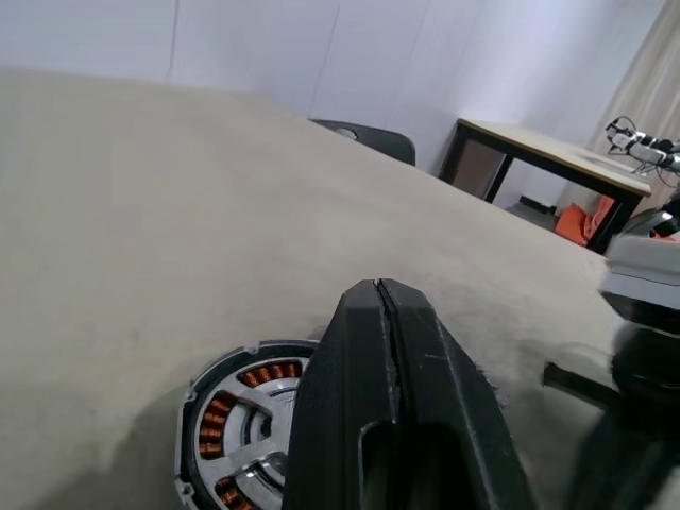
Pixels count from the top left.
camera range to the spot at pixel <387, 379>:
2.5 in
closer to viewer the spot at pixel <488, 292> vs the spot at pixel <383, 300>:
the spot at pixel <383, 300>
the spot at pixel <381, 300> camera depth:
3.3 in
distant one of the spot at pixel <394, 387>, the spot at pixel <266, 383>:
the spot at pixel <266, 383>
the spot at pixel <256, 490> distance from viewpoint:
5.1 in
